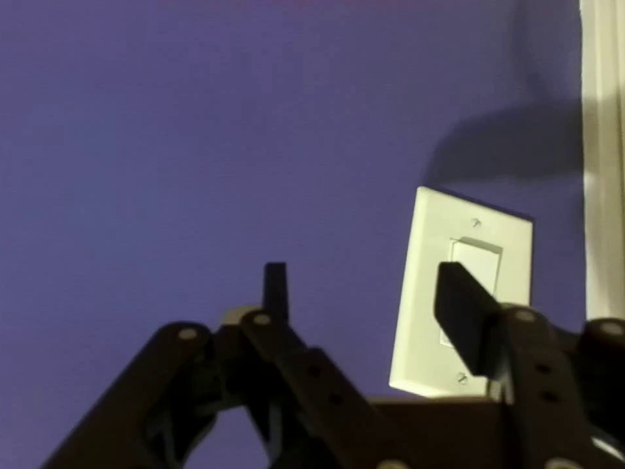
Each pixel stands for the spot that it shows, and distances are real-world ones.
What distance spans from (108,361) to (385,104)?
227mm

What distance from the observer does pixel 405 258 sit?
28.9 cm

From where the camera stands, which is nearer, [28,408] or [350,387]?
[350,387]

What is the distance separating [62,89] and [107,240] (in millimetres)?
95

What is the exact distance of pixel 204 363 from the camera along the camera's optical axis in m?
0.11

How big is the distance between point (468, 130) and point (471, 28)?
0.08 metres

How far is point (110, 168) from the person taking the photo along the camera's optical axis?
26.2cm

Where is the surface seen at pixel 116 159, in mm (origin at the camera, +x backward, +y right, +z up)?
(-264, -112, 43)

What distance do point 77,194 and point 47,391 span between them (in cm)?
10.4

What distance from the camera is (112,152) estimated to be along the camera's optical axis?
0.869 feet

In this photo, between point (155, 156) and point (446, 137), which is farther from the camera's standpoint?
point (446, 137)

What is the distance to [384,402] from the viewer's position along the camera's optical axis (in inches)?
3.85

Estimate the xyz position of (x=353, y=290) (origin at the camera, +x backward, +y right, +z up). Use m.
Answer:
(-0.276, 0.023, -0.032)

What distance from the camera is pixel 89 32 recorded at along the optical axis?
0.28 m

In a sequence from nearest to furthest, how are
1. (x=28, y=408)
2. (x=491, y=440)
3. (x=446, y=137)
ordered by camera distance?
(x=491, y=440), (x=28, y=408), (x=446, y=137)

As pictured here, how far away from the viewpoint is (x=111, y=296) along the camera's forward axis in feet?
0.80

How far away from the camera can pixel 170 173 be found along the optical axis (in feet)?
0.88

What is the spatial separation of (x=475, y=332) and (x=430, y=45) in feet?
0.85

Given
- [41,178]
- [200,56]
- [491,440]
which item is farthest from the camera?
[200,56]

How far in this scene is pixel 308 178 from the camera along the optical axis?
11.37 inches

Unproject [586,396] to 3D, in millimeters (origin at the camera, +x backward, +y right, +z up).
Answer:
(-121, 66, -39)

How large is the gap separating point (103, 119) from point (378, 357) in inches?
8.14

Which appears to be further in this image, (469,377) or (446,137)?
(446,137)
